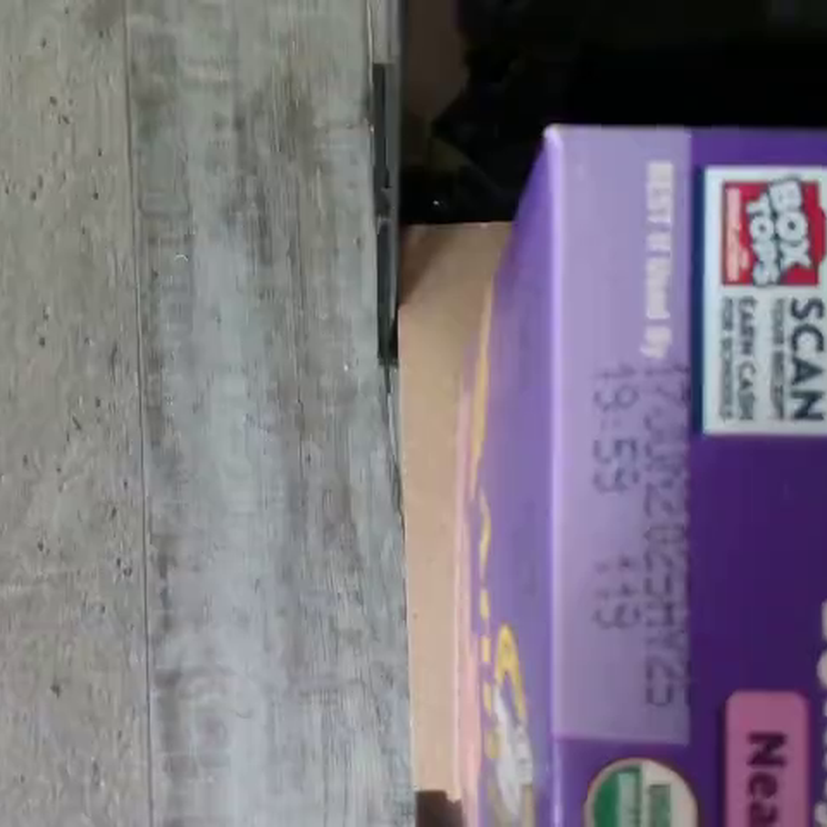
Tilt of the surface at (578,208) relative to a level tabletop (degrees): 11 deg
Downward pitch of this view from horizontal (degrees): 84 deg
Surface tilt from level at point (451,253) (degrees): 2 deg
